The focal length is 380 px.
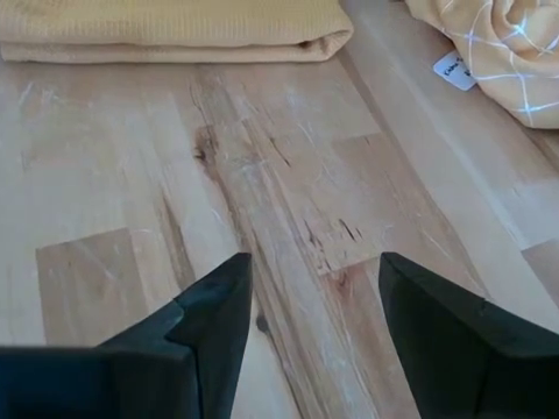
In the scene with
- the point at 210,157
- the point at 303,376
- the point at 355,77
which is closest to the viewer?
the point at 303,376

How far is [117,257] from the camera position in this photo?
0.192 m

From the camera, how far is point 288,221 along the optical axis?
21.9cm

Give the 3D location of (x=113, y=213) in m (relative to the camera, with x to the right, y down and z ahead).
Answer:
(-0.089, 0.002, 0.203)

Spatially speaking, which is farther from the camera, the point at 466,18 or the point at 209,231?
the point at 466,18

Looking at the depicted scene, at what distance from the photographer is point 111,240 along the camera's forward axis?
0.196 metres

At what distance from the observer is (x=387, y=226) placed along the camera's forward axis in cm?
22.9

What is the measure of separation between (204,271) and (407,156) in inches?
6.20

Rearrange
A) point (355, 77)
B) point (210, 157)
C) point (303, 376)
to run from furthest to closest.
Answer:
point (355, 77), point (210, 157), point (303, 376)

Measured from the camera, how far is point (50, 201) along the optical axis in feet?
0.657

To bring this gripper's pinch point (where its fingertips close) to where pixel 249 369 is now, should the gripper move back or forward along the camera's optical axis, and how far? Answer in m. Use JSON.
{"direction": "forward", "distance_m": 0.067}

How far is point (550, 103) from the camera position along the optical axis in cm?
27.8

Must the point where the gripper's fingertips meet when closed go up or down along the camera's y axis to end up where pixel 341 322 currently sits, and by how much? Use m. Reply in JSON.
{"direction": "down", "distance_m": 0.040}

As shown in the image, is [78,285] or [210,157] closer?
[78,285]

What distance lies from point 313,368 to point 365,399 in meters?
0.028

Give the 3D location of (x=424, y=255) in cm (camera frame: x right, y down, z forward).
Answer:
(8.6, 2.7, 22.3)

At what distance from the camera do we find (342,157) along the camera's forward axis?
0.819 feet

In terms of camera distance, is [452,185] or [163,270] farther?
[452,185]

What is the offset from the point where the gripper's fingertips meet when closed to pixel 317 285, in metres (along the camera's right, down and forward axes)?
(0.009, 0.022, 0.094)

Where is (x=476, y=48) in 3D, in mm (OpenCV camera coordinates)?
(146, -119, 276)

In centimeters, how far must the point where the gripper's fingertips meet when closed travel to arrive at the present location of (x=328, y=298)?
9.6

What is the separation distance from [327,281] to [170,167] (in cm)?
11.2

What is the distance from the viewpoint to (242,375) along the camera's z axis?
17.5 centimetres

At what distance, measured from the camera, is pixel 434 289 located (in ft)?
0.262

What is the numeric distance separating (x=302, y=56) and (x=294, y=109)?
0.052 metres

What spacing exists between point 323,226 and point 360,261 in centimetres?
2.9

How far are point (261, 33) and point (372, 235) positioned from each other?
0.158 meters
